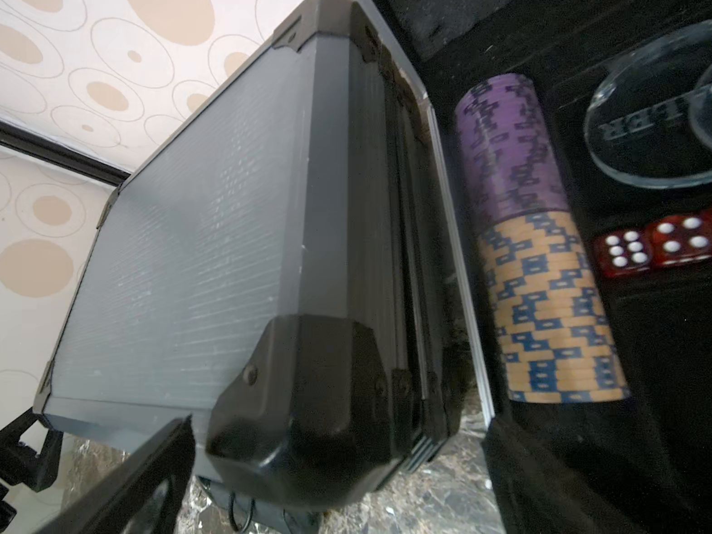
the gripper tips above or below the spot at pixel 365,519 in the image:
Above.
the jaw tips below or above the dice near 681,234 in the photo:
Below.
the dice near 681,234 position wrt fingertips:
Right 13 cm, up 5 cm, forward 4 cm.
